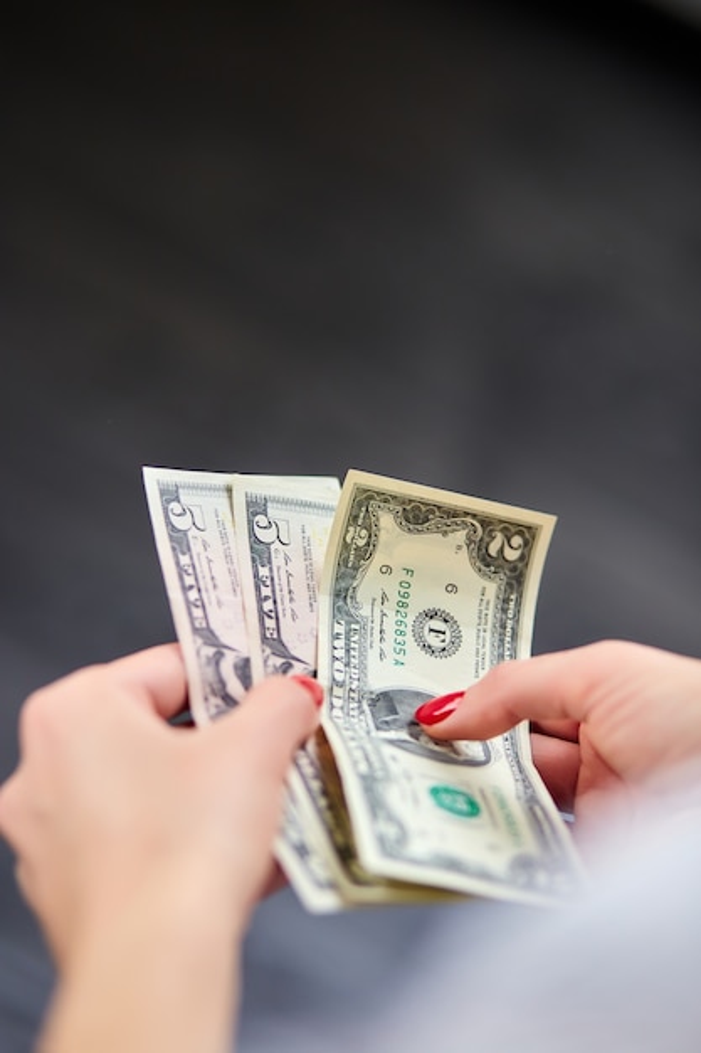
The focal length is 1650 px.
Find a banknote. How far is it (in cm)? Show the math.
Position in the image: (227, 628)
Endpoints: (177, 470), (308, 907)
Size in the image = sqrt((308 - 177)^2 + (907 - 470)^2) = 456 px
Real size ≈ 14.2 cm
Distance from the camera = focal length * real size / size in the image = 1650 * 14.2 / 456 = 51.4 cm
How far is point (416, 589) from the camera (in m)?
0.542
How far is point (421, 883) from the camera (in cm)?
43.8
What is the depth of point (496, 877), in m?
0.444
